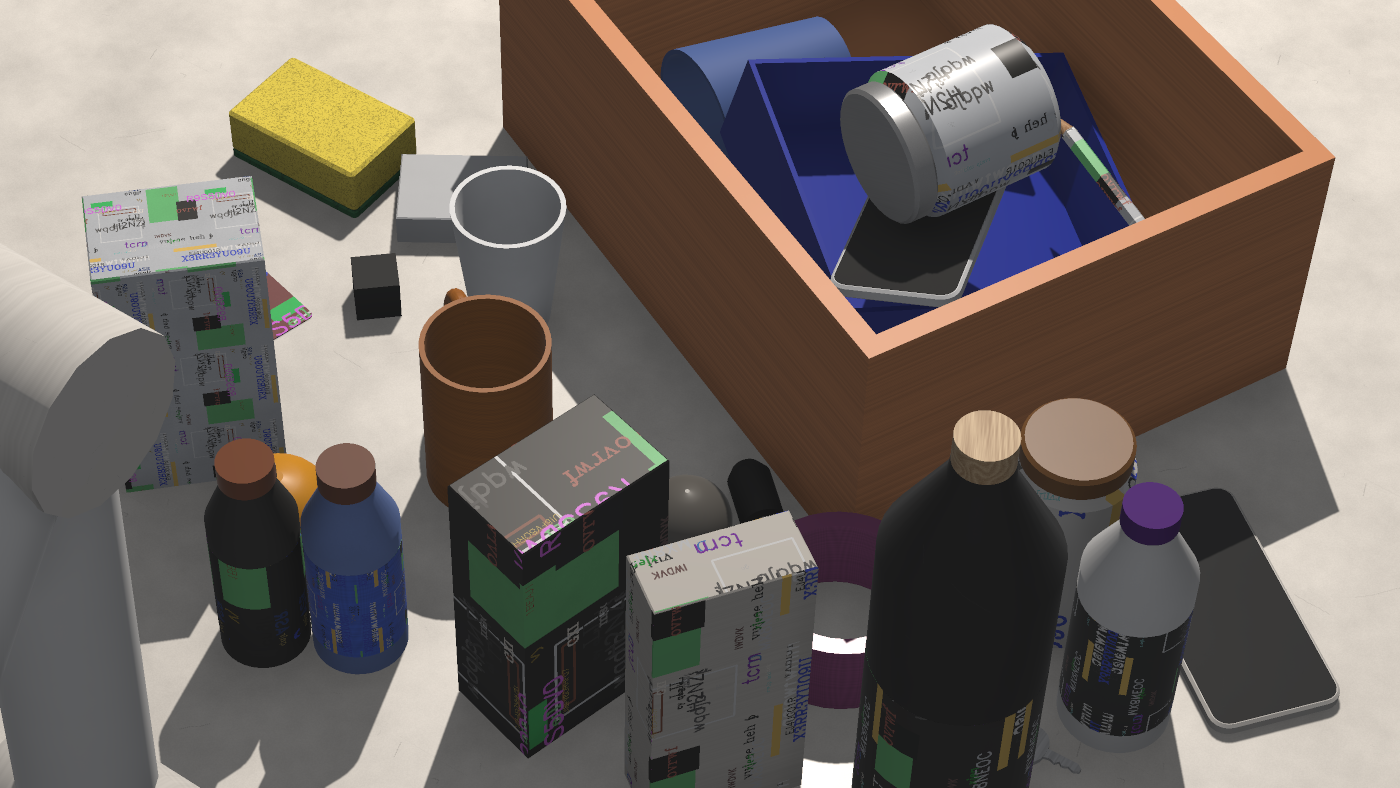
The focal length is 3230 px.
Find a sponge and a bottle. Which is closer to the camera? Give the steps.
Sponge: pixel (322, 137), depth: about 193.1 cm
Bottle: pixel (1129, 625), depth: about 161.0 cm
Comparison: 161.0 < 193.1
Closer to the camera: bottle
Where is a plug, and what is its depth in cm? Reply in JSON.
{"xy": [753, 491], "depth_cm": 177.1}
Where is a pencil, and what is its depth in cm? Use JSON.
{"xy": [1100, 174], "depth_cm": 185.5}
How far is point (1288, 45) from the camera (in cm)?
206.1
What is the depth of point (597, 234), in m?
1.919
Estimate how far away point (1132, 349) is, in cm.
177.1
